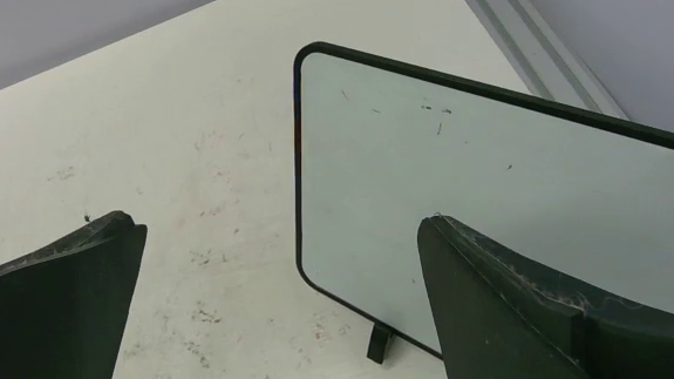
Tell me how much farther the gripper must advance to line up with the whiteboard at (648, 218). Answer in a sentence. Along the tool axis, the whiteboard at (648, 218) sits beyond the tool tip by 4.6cm.
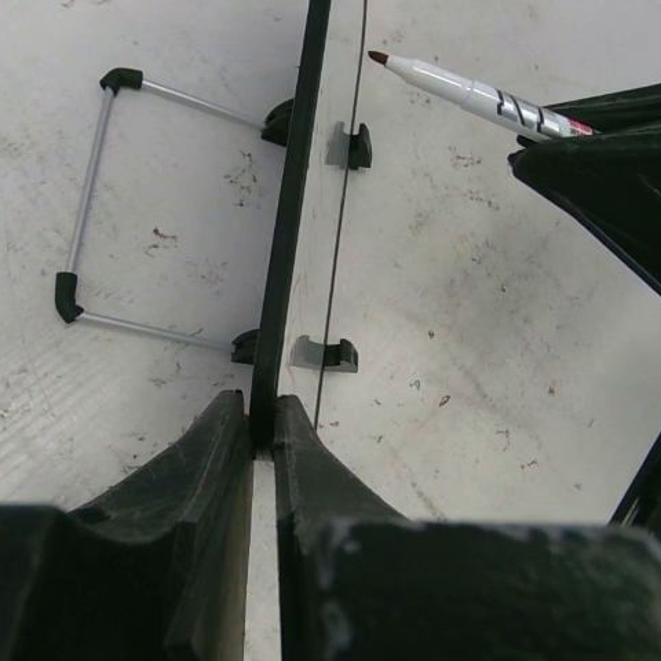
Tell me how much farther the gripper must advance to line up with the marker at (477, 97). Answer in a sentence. Along the tool axis, the marker at (477, 97) sits beyond the tool tip by 10.3cm.
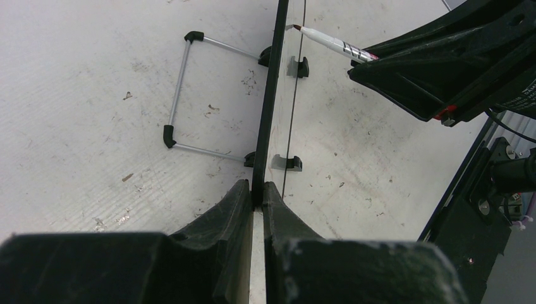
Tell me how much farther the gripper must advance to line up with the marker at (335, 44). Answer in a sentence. Along the tool axis, the marker at (335, 44) sits beyond the tool tip by 13.6cm.
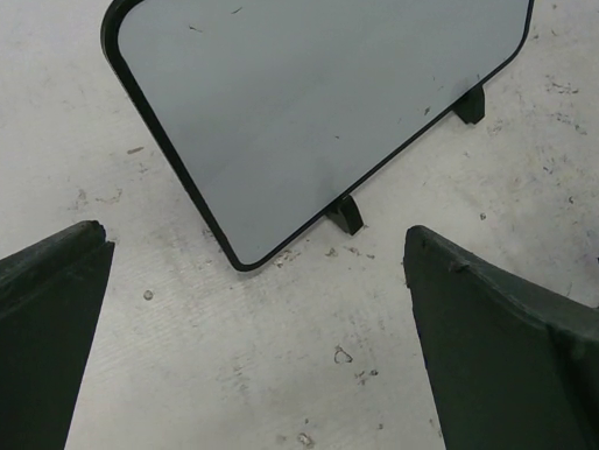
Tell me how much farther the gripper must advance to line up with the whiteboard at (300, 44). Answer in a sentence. Along the tool axis, the whiteboard at (300, 44) sits beyond the tool tip by 13.3cm.
